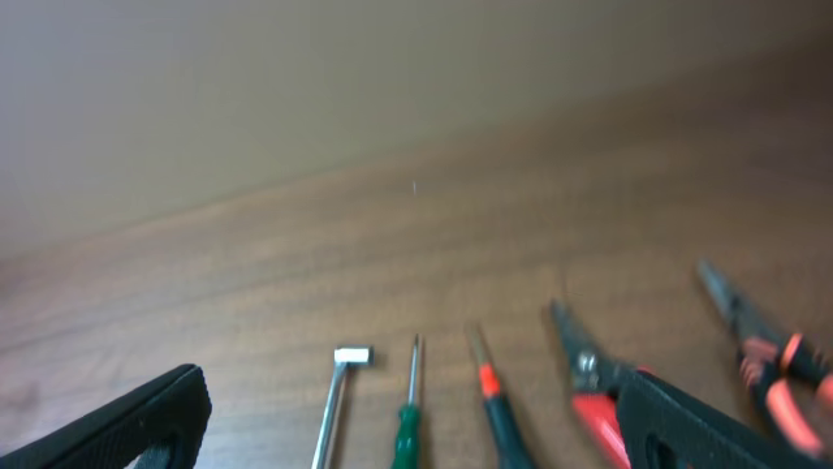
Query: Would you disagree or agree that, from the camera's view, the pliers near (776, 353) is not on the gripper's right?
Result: Disagree.
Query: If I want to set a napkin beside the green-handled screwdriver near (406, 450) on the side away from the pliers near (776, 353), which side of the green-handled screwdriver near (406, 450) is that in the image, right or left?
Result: Left.
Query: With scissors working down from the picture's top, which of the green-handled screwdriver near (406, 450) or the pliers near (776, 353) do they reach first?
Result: The pliers.
